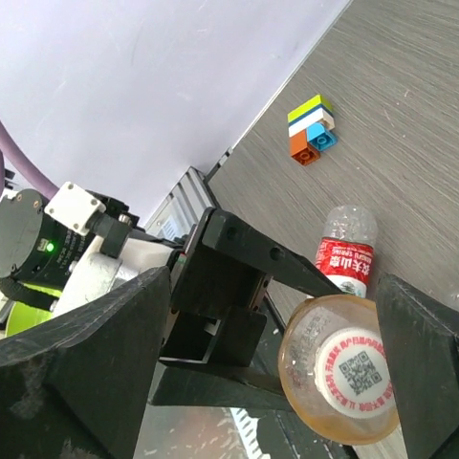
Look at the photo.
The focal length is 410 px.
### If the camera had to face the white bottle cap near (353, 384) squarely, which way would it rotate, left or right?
right

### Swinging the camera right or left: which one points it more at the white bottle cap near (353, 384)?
right

